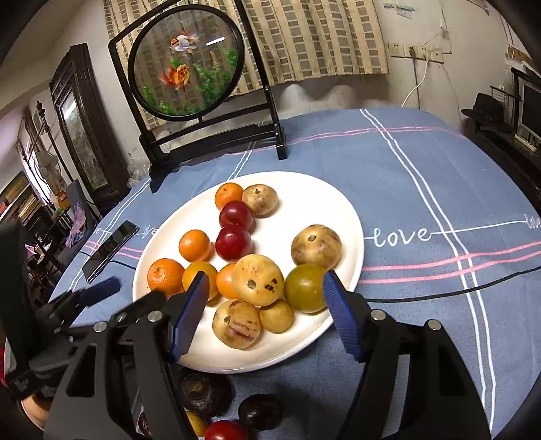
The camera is 6.6 inches above the table.
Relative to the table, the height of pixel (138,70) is 11.9 inches.
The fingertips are 2.3 inches off the table.
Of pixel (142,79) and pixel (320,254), pixel (142,79) is higher.
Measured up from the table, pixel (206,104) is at 5.2 inches.
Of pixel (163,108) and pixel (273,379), pixel (163,108) is higher.
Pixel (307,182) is 0.9 inches above the table.
